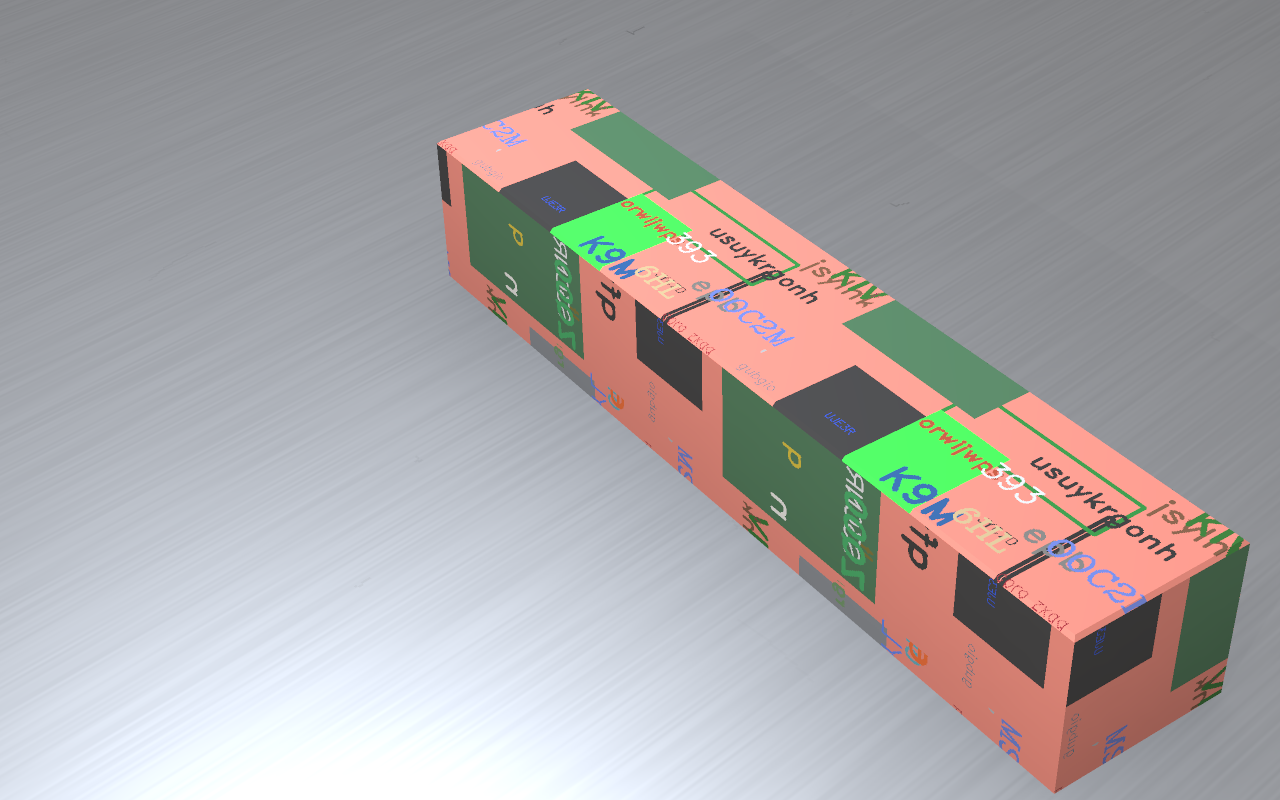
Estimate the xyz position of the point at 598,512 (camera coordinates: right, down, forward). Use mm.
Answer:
(-9, 23, 441)

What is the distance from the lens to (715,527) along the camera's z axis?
1.430 feet

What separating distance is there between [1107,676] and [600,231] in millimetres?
153

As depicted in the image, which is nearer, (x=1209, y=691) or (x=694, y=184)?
(x=1209, y=691)

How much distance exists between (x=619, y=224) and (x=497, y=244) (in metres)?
0.037

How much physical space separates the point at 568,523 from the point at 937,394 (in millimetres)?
83

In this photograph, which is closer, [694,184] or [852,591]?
[852,591]

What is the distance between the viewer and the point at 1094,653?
1.175 feet

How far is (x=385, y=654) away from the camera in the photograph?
40.8cm

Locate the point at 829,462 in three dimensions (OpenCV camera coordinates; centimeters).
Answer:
(3.5, 1.2, 39.7)

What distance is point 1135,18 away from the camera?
0.612 meters

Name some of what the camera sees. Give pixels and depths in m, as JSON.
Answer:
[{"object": "box", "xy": [851, 437], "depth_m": 0.397}]

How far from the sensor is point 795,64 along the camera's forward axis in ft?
1.953

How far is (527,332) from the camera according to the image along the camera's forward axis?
0.487 m

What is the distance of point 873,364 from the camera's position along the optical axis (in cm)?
41.5

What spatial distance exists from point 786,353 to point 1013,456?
0.172 ft

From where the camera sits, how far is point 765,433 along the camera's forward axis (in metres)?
0.413

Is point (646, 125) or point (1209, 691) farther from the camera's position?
point (646, 125)
